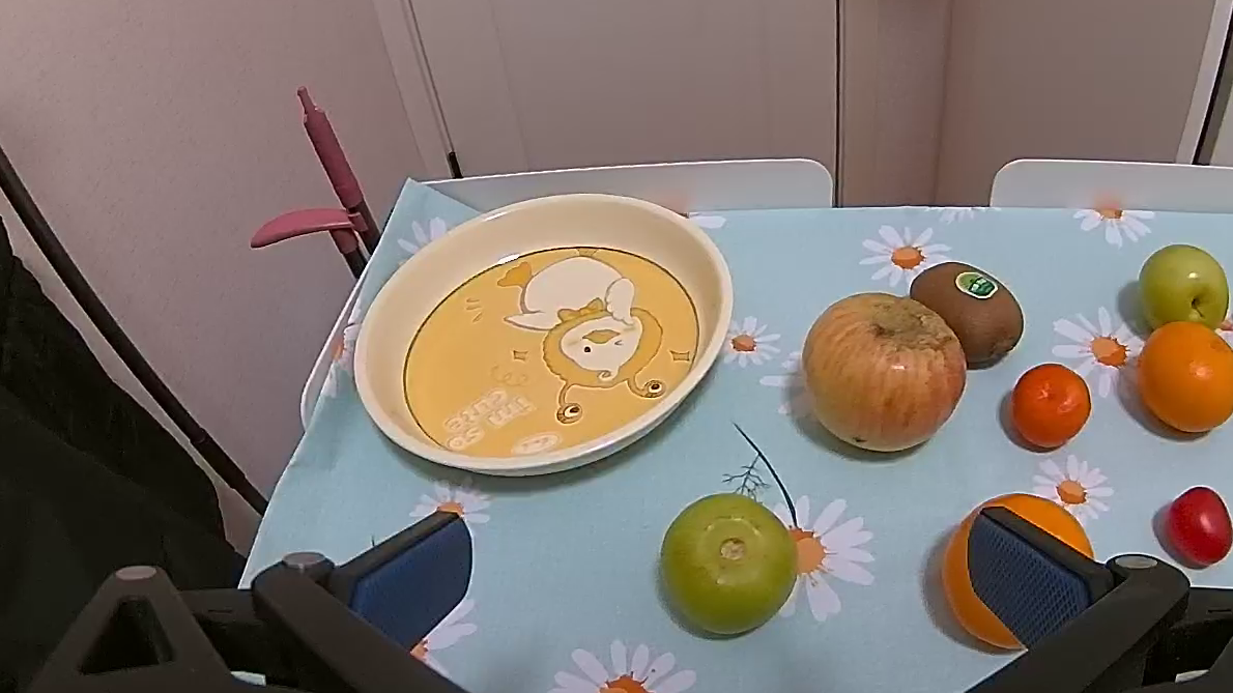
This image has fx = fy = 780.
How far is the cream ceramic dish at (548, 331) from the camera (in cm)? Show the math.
Physical size ≈ 19.9 cm
Opposite edges: (359, 391), (730, 279)
Size in pixels = √((730 - 359)² + (391 - 279)²) = 388 px
Depth = focal length · physical size / size in pixels = 780 · 19.9 / 388 = 40.0 cm
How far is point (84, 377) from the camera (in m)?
0.465
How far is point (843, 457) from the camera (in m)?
0.357
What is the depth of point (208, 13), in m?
0.781
